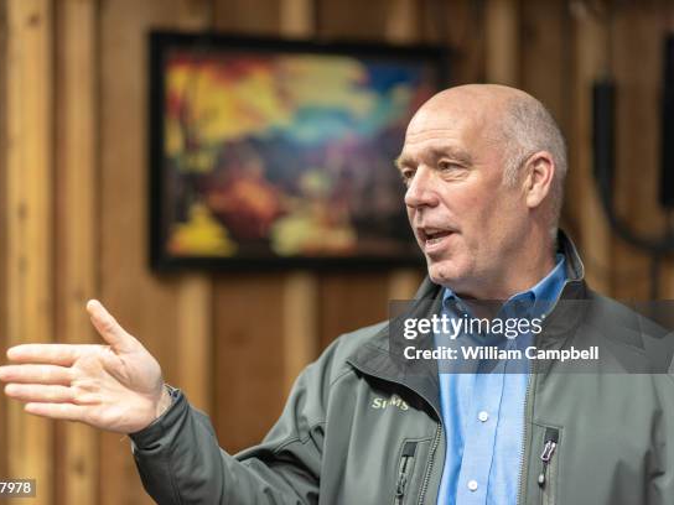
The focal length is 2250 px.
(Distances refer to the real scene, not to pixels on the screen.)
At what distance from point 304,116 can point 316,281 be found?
512 millimetres

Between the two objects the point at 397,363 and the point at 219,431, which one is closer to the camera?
the point at 397,363

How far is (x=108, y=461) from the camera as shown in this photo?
651cm

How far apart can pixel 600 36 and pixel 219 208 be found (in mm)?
1661

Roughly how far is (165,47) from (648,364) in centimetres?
337

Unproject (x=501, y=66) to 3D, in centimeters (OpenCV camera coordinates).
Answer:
(54, -61, 738)

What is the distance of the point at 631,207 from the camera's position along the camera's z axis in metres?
7.70

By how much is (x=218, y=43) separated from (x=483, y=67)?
113 cm

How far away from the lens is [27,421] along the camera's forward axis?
6.36 metres

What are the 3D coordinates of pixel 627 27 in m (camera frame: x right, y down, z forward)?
(0.99, -0.77, 7.69)

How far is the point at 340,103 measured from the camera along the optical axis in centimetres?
693

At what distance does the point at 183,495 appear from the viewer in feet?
10.3

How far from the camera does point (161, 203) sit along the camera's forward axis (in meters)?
6.52

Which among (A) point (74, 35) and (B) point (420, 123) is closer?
(B) point (420, 123)

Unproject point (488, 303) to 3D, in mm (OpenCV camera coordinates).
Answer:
(243, 82, 3603)

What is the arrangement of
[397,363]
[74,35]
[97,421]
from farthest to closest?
[74,35] > [397,363] > [97,421]

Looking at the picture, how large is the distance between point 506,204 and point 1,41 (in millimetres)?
3278

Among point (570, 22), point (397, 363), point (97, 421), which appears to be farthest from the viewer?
point (570, 22)

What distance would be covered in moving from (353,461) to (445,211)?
43 centimetres

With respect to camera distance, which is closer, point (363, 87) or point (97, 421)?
point (97, 421)

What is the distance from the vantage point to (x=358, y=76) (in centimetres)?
698

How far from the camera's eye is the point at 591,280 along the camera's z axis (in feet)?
25.0

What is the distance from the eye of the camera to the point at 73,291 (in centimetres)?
636
